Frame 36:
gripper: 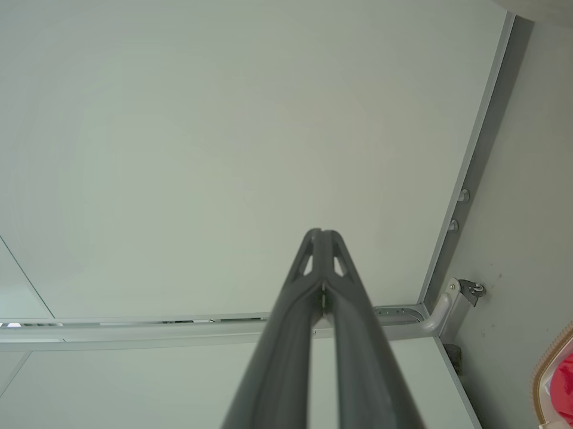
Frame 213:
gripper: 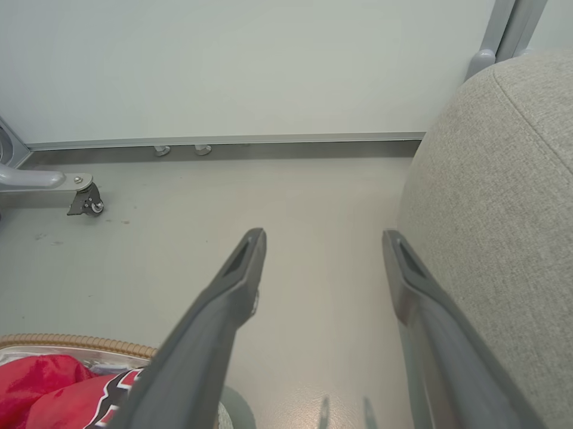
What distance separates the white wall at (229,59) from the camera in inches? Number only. 19.9
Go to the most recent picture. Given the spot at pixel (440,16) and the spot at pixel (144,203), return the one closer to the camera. spot at pixel (440,16)
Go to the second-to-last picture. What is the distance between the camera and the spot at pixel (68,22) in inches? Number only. 20.4
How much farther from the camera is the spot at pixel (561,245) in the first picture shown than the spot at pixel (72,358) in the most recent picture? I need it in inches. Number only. 6.7
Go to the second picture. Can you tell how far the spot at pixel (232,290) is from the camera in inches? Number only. 3.2
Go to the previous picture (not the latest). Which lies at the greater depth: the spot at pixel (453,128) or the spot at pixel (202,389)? spot at pixel (202,389)
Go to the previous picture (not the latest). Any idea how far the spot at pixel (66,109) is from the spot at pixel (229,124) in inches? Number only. 12.3
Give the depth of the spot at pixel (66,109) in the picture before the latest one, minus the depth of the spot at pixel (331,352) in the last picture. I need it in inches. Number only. 7.4
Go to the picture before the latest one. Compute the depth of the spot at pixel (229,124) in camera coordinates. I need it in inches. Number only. 24.5
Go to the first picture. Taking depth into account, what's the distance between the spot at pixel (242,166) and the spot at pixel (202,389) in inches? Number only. 21.4
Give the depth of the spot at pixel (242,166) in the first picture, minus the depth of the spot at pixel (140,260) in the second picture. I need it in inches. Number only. 4.9
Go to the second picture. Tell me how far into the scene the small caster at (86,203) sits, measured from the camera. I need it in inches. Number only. 23.5
